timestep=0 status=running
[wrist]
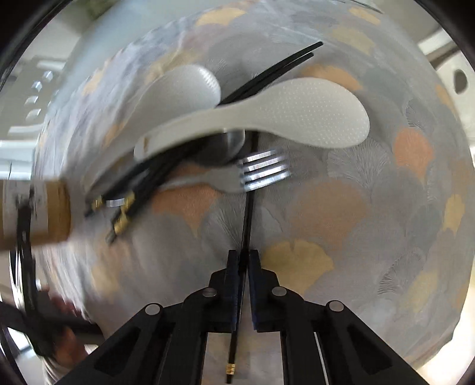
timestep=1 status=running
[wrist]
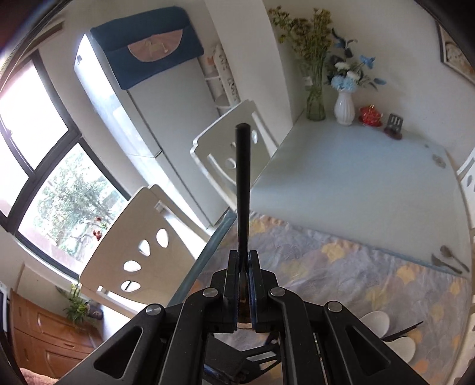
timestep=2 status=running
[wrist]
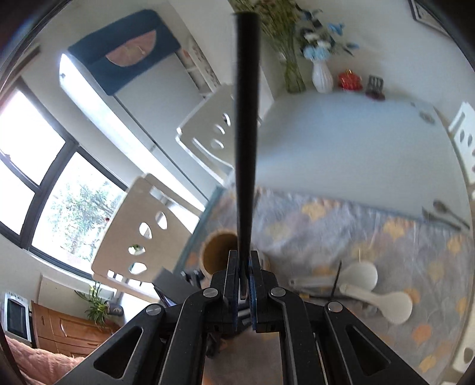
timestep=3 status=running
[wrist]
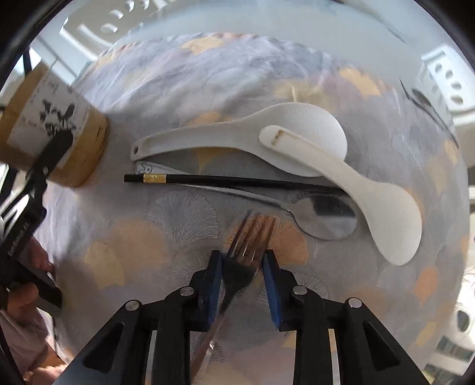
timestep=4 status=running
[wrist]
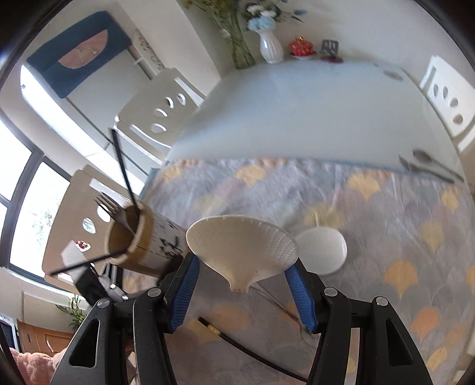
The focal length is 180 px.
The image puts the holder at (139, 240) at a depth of 17.8 centimetres.
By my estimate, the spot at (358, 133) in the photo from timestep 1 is 57.0 centimetres from the camera.
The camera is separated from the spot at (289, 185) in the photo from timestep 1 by 49.9 centimetres.
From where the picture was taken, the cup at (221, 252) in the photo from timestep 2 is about 32.7 centimetres away.
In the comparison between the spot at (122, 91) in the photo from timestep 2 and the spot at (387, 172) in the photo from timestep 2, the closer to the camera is the spot at (387, 172) in the photo from timestep 2.
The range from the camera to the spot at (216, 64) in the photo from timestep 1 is 56.9 centimetres.
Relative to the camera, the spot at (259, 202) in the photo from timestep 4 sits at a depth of 28.2 centimetres.
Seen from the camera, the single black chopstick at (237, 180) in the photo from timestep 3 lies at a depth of 11.6 centimetres.
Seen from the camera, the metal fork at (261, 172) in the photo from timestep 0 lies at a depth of 12.1 centimetres.
